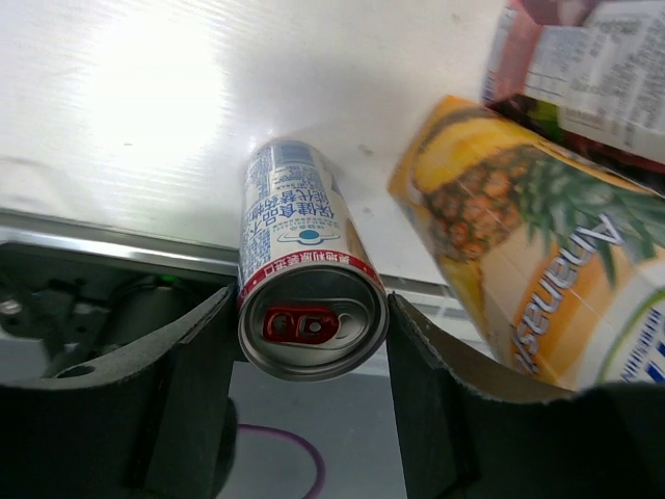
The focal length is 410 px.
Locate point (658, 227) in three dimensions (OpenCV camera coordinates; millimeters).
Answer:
(85, -6, 104)

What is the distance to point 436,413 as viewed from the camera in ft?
0.254

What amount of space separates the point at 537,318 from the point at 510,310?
1.1 cm

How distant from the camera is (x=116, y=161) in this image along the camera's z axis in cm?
22.8

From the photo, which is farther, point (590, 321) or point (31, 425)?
point (590, 321)

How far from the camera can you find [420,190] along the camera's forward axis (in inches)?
8.16

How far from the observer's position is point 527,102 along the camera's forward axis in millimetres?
195

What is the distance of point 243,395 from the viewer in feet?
1.128

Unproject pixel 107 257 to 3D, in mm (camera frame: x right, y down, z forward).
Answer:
(-142, 3, 256)

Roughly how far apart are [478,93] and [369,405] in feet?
0.897

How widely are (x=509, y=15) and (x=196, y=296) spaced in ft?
0.799

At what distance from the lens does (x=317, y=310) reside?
0.131 meters

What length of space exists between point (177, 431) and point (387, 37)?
8.19 inches

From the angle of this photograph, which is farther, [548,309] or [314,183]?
[314,183]

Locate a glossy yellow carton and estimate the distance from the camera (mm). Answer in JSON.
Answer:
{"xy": [520, 251], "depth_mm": 132}

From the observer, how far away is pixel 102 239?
0.249 meters

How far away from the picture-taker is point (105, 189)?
236 millimetres

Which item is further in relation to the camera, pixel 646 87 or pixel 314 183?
pixel 314 183
